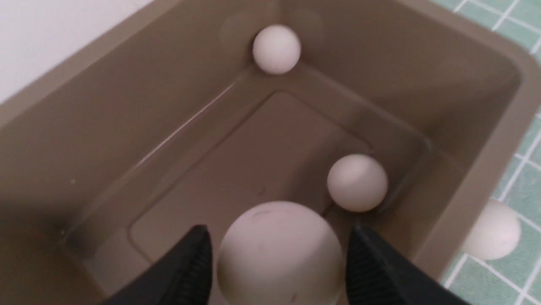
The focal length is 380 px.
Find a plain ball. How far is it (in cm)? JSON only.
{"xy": [280, 263], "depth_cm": 11.2}
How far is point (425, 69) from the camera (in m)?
0.275
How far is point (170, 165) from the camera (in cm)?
31.6
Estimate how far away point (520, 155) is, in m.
0.318
